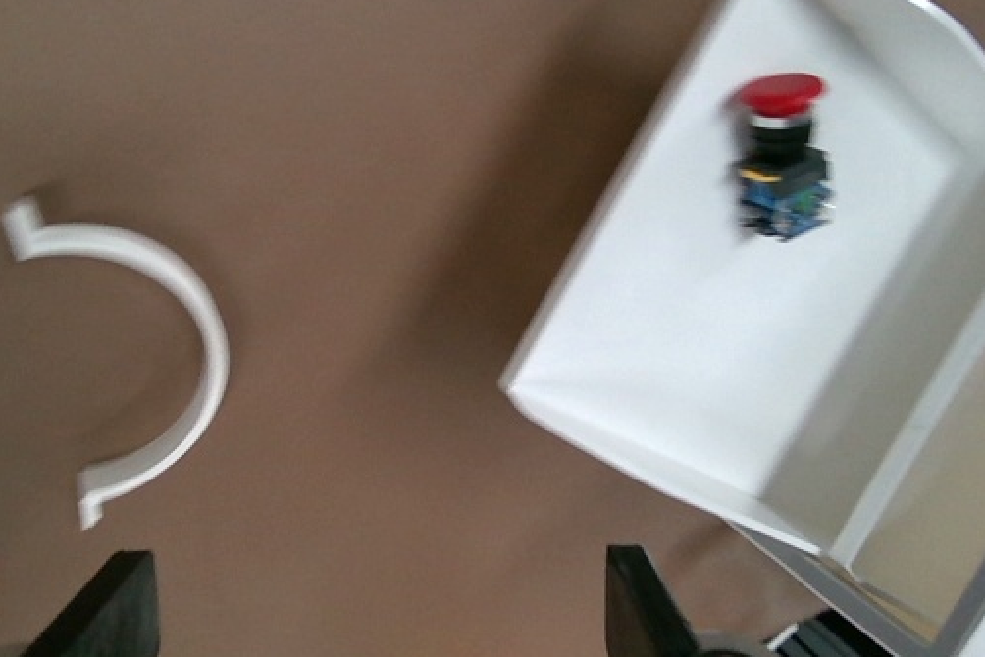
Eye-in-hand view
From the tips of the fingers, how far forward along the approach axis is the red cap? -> 22 centimeters
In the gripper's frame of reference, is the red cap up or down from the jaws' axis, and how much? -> 13 centimeters up
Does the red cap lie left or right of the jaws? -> Right
